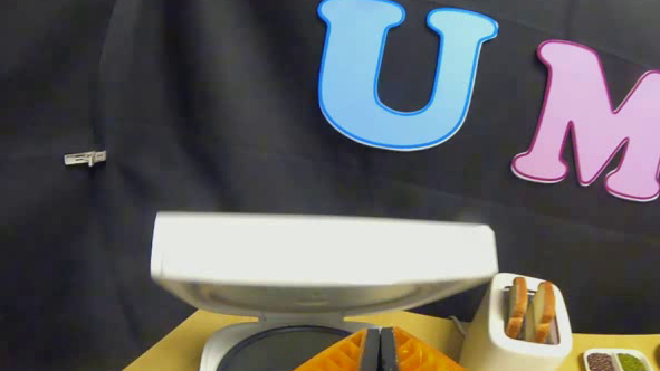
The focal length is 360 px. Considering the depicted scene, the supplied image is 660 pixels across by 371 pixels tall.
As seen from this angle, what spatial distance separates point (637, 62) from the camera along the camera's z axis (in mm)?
451

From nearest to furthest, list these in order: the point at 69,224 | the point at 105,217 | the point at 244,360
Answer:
the point at 244,360
the point at 69,224
the point at 105,217

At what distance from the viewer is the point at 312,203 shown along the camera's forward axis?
27.22 inches

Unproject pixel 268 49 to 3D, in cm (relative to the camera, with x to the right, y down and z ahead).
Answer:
(-12.4, -29.3, 63.6)

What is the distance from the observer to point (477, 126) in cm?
58.4

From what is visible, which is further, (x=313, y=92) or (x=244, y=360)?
(x=313, y=92)

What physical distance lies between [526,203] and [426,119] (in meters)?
0.264

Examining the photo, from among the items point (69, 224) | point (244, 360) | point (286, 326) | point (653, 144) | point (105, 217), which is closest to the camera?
point (244, 360)

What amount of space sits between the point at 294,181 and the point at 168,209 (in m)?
0.315

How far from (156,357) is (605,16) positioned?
3.378 feet

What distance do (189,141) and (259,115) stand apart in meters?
0.180

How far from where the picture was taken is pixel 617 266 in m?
0.559

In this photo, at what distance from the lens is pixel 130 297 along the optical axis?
797mm

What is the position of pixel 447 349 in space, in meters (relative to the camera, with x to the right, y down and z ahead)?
(0.197, 0.334, 0.549)

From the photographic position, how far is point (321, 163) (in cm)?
67.3

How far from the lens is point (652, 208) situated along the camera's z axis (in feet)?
1.666

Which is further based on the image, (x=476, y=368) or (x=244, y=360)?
(x=476, y=368)

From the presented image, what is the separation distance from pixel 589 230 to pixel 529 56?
40.4 centimetres

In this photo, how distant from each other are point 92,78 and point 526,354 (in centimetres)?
95.1

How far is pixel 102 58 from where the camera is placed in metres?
0.628

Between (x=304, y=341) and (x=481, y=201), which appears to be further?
(x=481, y=201)

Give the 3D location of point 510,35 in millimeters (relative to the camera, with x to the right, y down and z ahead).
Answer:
(314, -302, 521)

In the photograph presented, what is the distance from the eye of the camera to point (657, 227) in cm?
51.1
